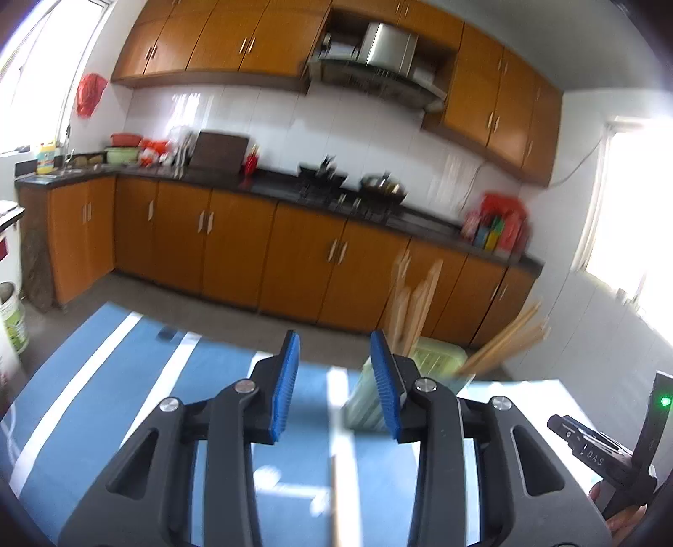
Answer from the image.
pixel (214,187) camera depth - 122 cm
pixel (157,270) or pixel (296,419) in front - pixel (296,419)
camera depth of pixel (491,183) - 183 cm
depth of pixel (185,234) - 131 cm
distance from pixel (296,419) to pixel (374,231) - 117 cm
